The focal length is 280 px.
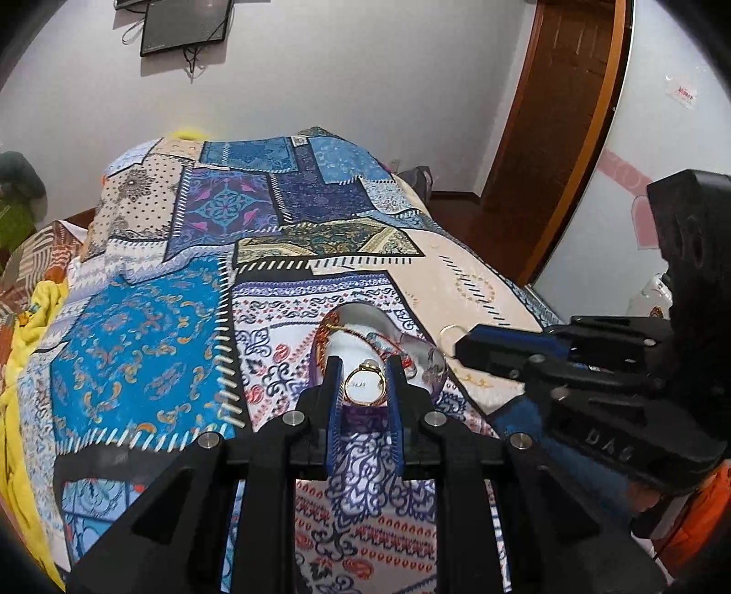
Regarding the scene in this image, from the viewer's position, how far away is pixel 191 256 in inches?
12.66

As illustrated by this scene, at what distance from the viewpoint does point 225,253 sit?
32.4 centimetres

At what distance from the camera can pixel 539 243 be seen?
1.072 m

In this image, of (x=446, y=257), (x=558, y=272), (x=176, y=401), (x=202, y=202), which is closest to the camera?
(x=176, y=401)

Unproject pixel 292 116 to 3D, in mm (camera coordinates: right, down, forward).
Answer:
(-369, -883, 1159)

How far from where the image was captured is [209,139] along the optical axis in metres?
1.038

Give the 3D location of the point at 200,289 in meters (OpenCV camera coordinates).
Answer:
(-0.176, -0.005, 0.262)

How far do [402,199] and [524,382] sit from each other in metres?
0.593

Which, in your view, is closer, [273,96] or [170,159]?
[170,159]

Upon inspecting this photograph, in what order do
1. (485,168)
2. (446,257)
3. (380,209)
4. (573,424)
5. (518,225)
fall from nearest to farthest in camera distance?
(573,424) < (446,257) < (380,209) < (518,225) < (485,168)

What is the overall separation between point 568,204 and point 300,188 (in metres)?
1.020

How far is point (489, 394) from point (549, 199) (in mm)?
1760

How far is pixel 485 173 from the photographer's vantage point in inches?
76.15

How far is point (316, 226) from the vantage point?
17.79 inches

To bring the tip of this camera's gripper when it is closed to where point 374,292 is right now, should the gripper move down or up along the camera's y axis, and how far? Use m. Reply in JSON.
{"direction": "up", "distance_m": 0.037}

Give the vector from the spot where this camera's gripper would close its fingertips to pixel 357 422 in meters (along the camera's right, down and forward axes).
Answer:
(-0.006, 0.045, 0.031)

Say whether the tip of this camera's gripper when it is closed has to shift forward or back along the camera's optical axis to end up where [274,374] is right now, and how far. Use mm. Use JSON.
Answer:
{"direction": "forward", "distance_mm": 66}

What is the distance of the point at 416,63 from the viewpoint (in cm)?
116.4

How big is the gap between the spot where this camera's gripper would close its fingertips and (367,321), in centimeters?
9.7

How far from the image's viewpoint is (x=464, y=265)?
36.7 centimetres

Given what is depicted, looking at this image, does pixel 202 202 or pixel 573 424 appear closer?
pixel 573 424

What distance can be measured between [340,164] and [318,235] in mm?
386

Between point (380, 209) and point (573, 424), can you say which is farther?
point (380, 209)

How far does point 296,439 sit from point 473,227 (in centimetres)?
199.0

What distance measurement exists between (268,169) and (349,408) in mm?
635

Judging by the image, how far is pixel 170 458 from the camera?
0.413 feet

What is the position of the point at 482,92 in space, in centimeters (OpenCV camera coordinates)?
(79.5, -138.1, 143.5)
